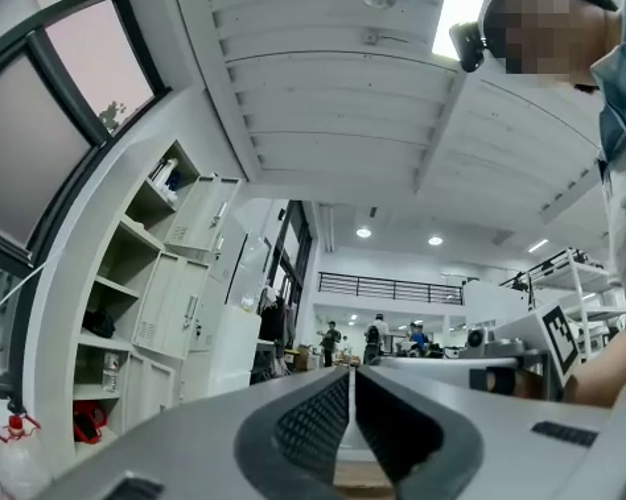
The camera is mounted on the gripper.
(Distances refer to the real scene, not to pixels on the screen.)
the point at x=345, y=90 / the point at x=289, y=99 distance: 1.6 ft
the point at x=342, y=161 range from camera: 6.7 ft
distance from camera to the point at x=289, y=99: 5.1 ft
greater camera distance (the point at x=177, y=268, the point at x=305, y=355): the point at x=305, y=355
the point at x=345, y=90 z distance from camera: 4.6 ft
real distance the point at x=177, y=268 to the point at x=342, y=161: 6.0 ft
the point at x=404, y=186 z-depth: 6.7 ft
